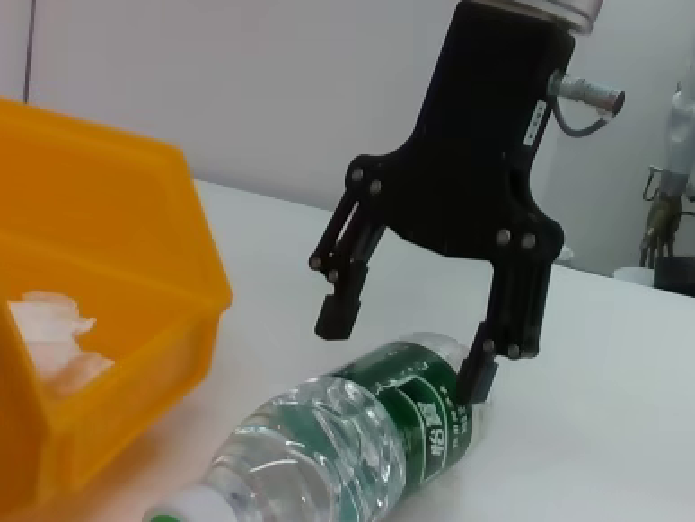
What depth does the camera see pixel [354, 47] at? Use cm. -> Around 79.2 cm.
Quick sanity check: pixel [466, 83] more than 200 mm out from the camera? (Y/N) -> Y.
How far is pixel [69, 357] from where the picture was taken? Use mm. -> 434 mm.
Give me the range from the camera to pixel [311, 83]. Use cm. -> Pixel [311, 83] sits about 80.5 cm away.
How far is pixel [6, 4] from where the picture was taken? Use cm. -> 78.3 cm from the camera.
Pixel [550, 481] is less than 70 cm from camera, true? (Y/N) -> Y.
